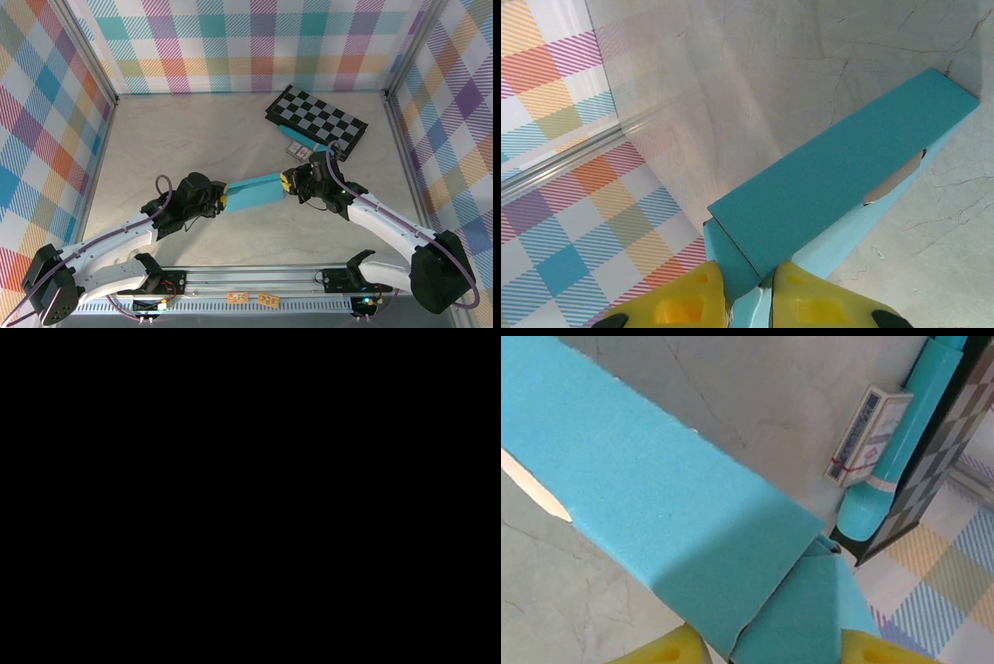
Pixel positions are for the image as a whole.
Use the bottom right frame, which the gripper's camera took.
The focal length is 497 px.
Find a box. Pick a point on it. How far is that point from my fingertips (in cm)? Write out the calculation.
Where the fingertips would meet: at (771, 658), depth: about 9.3 cm
Box: at (623, 495), depth: about 9.5 cm
Ahead = object depth - fingertip depth = 9.5 - 9.3 = 0.2 cm
Right of the fingertips: about -2.8 cm
Down from the fingertips: about -3.0 cm
Distance = sqrt(ahead^2 + right^2 + down^2) = sqrt(0.2^2 + (-2.8)^2 + (-3.0)^2) = 4.1 cm
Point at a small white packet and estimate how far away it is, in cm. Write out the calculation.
Position in the image: (865, 434)
Edges: (843, 486), (889, 394)
Size in pixels = sqrt((889 - 843)^2 + (486 - 394)^2) = 103 px
Real size: about 8.7 cm
Depth = focal length * real size / size in pixels = 497 * 8.7 / 103 = 42.0 cm
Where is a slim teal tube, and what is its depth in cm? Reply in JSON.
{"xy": [926, 407], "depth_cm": 43.7}
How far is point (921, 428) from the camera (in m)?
0.45
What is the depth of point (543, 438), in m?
0.11
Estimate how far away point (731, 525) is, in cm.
8.6
